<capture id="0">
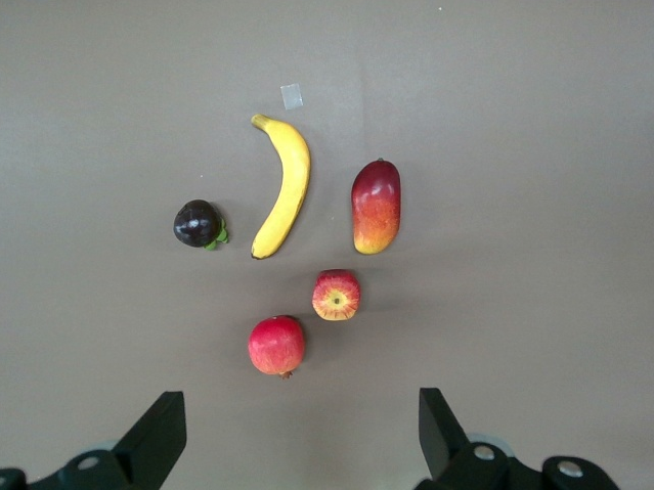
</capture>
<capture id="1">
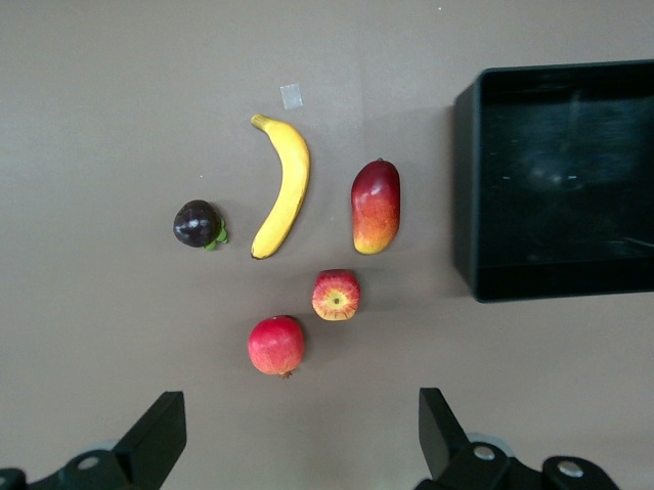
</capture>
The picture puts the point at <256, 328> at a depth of 546 mm.
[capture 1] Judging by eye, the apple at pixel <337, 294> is 510 mm from the camera.
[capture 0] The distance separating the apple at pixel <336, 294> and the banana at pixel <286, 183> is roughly 157 mm.
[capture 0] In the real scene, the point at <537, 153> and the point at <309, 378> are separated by 454 mm, point to point.
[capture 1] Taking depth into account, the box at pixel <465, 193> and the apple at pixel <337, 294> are 201 mm apart.
